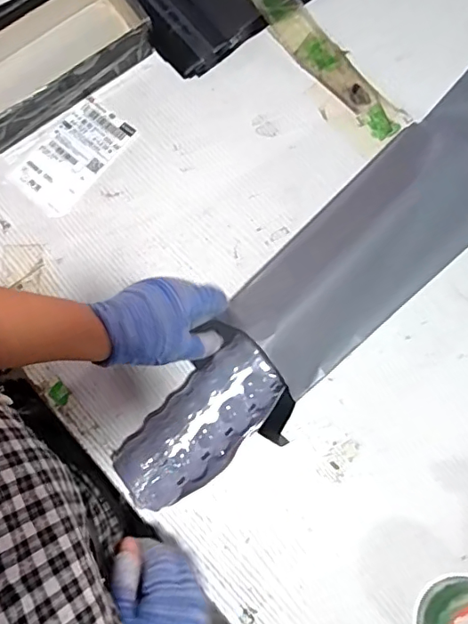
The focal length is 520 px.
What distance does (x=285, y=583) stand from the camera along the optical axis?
498 millimetres

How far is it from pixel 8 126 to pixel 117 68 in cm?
13.6

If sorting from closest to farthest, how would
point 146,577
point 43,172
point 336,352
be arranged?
point 146,577
point 336,352
point 43,172

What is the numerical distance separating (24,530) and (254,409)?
24.8 centimetres

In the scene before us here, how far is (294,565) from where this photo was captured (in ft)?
1.65

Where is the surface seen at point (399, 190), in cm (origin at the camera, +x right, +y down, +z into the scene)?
(15.0, -11.3, 49.4)

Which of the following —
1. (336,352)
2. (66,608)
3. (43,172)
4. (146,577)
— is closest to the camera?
(66,608)

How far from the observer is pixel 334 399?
52.6cm

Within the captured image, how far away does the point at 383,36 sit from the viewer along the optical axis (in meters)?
0.60

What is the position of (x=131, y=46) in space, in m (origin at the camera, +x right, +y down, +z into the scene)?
(-0.112, -0.285, 0.529)

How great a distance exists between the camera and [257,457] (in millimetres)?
514

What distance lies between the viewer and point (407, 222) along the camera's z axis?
486mm

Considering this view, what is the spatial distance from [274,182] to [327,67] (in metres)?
0.15

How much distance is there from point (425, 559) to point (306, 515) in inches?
4.43

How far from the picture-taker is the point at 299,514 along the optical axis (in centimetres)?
50.9

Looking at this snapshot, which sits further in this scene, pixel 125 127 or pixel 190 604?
pixel 125 127

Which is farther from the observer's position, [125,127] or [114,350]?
[125,127]

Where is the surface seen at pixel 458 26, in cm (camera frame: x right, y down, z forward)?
(25.3, -32.9, 61.0)

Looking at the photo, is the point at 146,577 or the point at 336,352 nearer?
the point at 146,577

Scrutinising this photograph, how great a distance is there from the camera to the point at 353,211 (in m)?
0.50

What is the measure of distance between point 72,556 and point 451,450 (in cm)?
38.3

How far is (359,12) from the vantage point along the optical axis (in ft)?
1.97

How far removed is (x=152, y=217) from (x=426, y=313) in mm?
297
